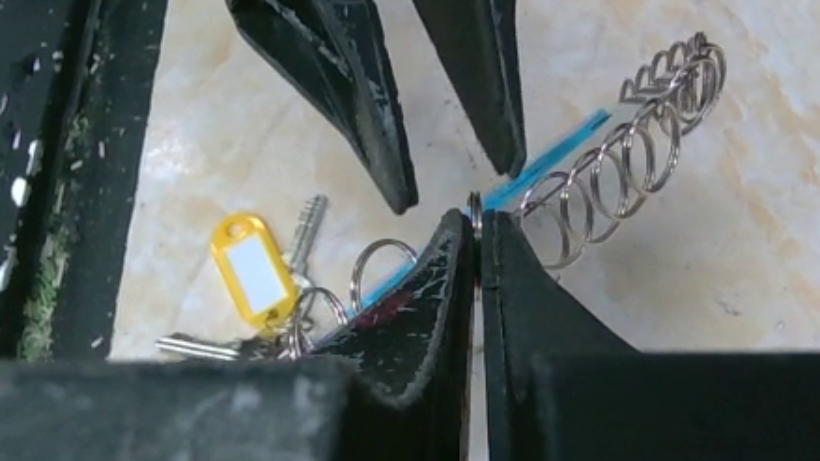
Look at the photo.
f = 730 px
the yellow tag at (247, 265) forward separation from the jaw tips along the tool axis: 0.059 metres
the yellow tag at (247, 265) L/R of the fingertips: Left
